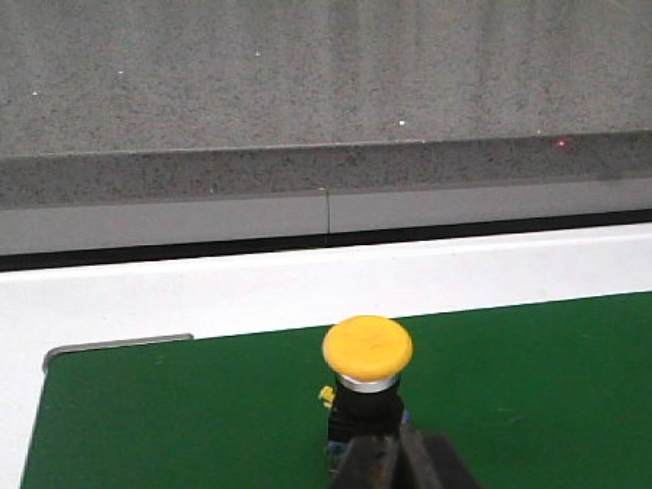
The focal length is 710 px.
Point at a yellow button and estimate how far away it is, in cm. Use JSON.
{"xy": [368, 349], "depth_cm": 29.9}
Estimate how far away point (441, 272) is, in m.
0.584
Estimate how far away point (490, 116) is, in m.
0.589
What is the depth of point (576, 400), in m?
0.385
